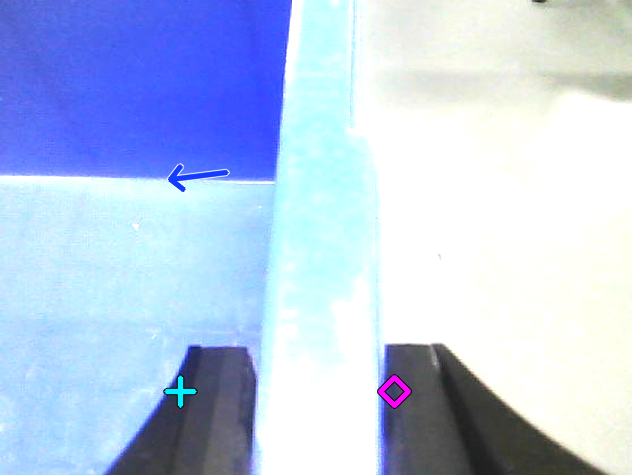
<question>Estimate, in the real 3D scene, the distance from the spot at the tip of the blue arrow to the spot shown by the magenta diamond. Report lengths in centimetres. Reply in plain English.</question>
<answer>Roughly 25.1 cm in a straight line.</answer>
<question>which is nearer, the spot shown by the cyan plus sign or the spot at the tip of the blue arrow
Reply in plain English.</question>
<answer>Looks like the spot shown by the cyan plus sign.</answer>
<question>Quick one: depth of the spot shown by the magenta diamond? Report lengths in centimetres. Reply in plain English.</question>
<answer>The camera is 10.2 cm from the spot shown by the magenta diamond.</answer>
